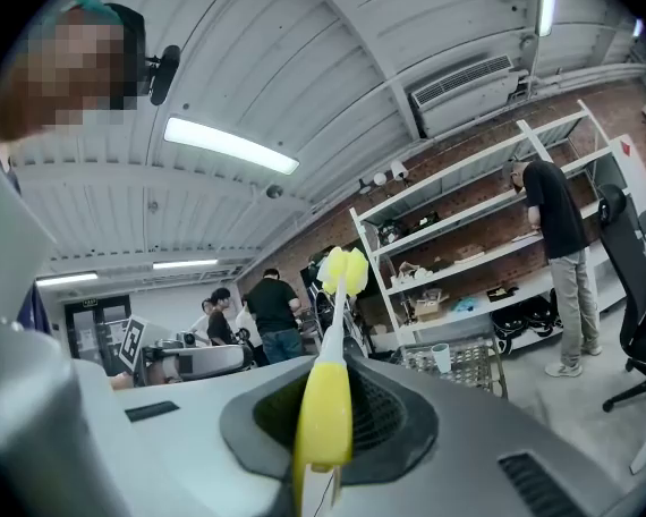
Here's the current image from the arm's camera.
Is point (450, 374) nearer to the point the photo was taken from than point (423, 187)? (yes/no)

yes

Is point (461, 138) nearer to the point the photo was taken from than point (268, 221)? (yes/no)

yes

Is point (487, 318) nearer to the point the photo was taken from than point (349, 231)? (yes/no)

yes

